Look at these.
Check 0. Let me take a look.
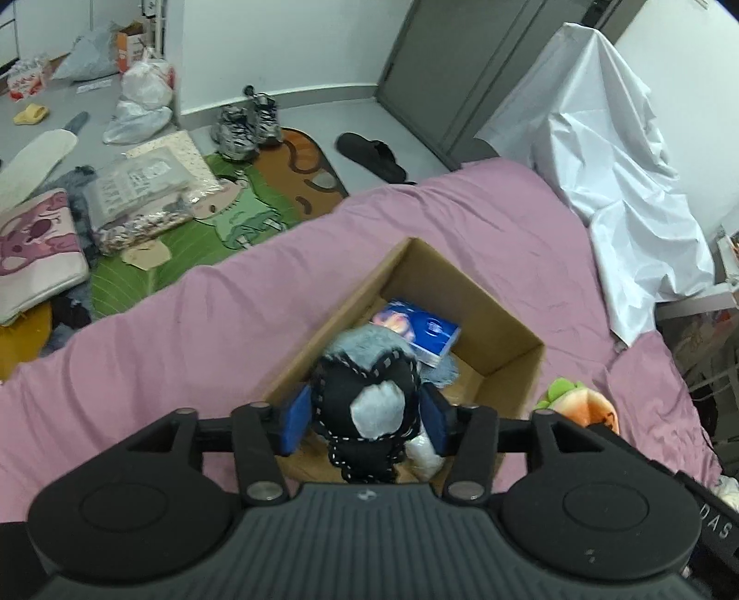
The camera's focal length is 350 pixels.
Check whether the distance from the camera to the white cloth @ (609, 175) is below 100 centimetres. yep
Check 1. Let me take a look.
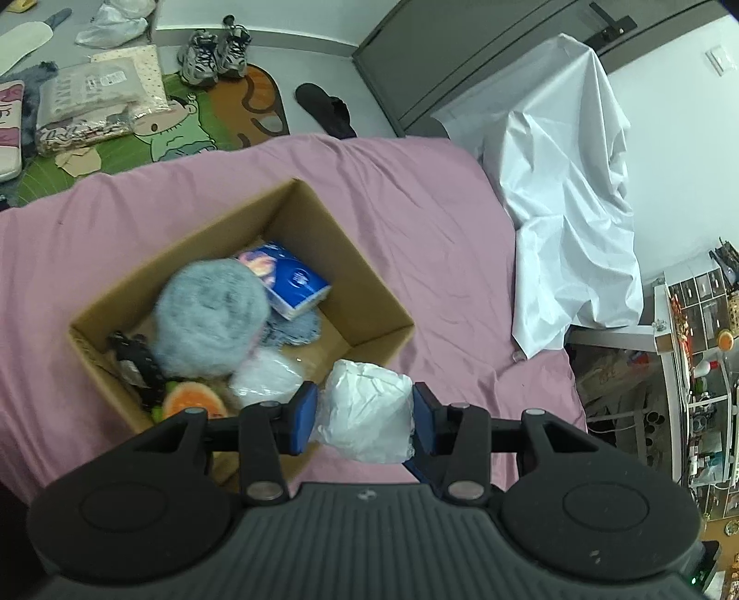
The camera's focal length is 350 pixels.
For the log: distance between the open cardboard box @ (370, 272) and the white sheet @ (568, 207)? approx. 61.5 centimetres
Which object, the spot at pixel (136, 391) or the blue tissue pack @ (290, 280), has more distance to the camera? the blue tissue pack @ (290, 280)
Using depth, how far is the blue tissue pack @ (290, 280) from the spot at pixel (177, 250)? approx. 10.1 centimetres
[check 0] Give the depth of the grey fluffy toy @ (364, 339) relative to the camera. approx. 15.2 centimetres
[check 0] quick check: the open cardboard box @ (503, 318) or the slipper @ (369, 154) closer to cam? the open cardboard box
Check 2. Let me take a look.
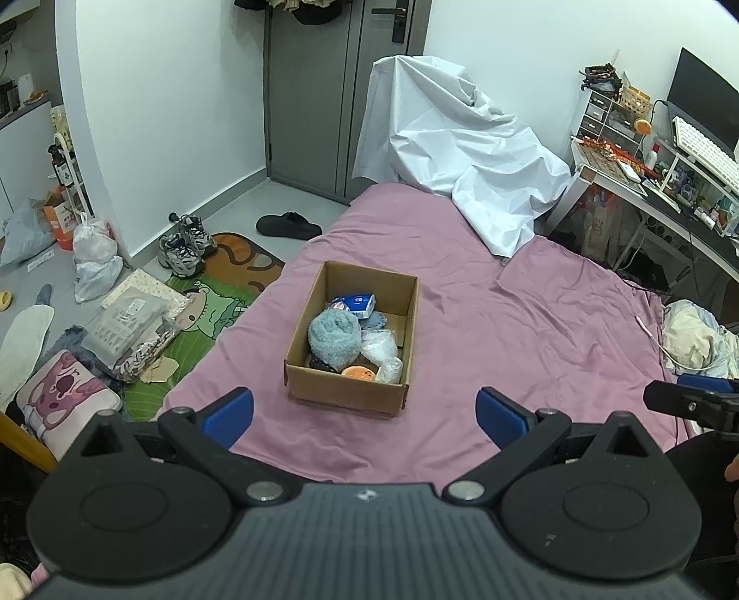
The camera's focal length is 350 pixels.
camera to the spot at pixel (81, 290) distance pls approx. 102.3 centimetres
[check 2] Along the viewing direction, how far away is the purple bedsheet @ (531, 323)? approx. 59.3 centimetres
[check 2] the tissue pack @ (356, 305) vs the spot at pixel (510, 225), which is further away the spot at pixel (510, 225)
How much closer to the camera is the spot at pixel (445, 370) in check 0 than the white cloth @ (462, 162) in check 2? 59.2 centimetres
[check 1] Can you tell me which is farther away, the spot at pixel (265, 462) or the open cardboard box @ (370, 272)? the open cardboard box @ (370, 272)
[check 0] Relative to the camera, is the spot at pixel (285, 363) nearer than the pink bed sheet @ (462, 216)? yep
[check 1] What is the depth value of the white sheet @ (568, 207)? approx. 64.2 centimetres
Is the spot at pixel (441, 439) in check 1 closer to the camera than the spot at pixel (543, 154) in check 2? yep
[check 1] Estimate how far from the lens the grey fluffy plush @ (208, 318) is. approx. 20.8 centimetres
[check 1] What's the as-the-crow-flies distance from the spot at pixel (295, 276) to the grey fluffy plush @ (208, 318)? approx. 8.7 centimetres
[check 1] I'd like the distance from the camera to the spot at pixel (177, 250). approx. 18.7 centimetres
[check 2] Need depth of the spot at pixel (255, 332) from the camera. approx. 52.7 centimetres
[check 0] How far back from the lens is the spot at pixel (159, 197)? approx. 76.8 centimetres
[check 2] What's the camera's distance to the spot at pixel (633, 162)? approx. 75.6 centimetres
